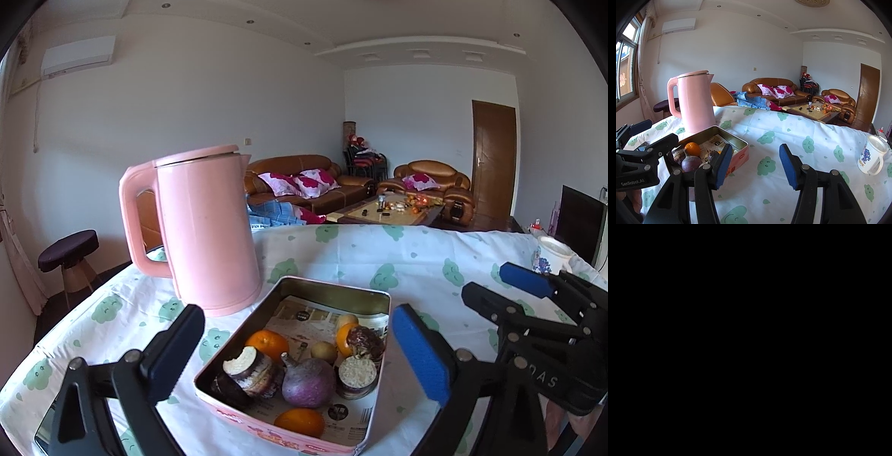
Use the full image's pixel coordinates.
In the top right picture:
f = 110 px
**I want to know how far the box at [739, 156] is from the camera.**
It's roughly 23.0 cm from the lens.

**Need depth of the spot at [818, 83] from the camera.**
Looks like 350.6 cm.

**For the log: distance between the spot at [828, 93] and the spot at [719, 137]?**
384.7 cm or so.

